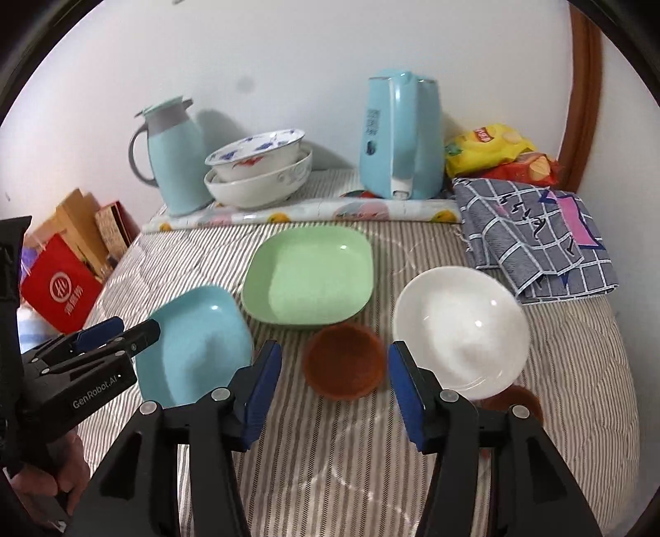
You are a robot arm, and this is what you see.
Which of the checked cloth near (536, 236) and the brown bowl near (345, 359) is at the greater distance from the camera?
checked cloth
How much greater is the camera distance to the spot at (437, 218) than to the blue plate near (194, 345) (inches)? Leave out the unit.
3.6
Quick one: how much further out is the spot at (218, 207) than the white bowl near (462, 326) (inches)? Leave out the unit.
8.3
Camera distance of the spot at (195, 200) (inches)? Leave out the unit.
17.0
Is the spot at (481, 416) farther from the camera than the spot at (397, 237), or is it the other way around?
spot at (397, 237)
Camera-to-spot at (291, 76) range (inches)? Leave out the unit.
14.1
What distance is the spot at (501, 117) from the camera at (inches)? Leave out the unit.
14.1
